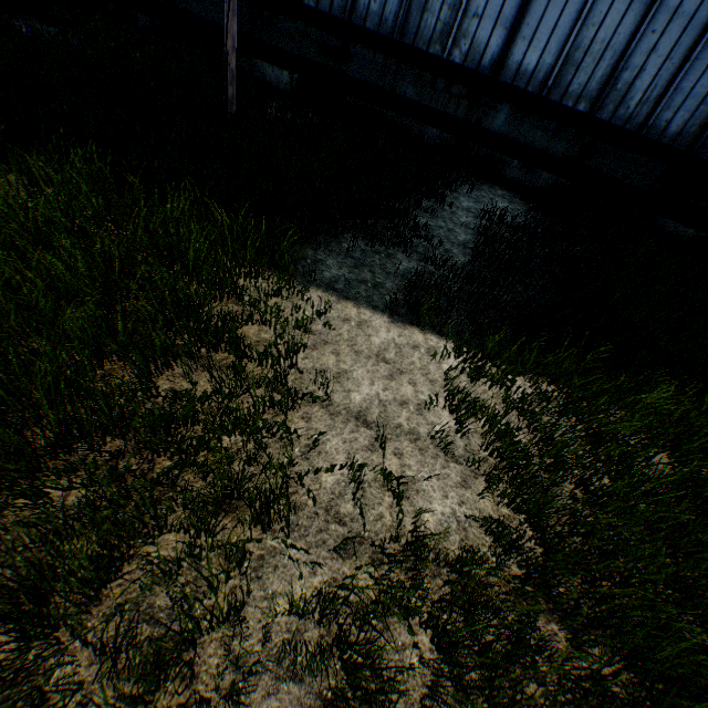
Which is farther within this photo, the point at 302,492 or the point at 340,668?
the point at 302,492

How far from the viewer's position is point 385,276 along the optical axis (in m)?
5.73

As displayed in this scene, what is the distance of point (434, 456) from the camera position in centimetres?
367

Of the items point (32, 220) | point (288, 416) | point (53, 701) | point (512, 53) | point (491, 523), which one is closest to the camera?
point (53, 701)

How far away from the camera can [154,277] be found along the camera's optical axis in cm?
385

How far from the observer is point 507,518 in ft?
11.2

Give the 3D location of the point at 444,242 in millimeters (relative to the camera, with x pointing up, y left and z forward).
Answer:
(2234, -1812, 7113)

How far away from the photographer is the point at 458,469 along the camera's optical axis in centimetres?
364

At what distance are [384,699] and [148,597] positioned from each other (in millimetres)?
1635

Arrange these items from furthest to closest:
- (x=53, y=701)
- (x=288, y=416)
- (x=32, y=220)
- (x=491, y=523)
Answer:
(x=32, y=220)
(x=288, y=416)
(x=491, y=523)
(x=53, y=701)

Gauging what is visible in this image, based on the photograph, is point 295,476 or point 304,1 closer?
point 295,476

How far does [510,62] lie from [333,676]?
1310 cm

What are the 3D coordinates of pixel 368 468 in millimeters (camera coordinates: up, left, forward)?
(-1095, -143, 3387)

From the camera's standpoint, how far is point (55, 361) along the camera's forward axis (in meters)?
2.85

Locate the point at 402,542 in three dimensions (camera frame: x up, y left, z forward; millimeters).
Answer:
(-1603, -409, 3008)

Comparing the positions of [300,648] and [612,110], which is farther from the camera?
[612,110]

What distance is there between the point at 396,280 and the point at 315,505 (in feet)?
12.7

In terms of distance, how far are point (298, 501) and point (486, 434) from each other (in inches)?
85.5

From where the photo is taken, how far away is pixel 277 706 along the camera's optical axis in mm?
2168

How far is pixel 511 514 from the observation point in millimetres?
3449

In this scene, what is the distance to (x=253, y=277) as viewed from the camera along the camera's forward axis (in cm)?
478

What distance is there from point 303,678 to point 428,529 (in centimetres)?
142

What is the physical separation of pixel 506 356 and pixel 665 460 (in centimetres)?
236
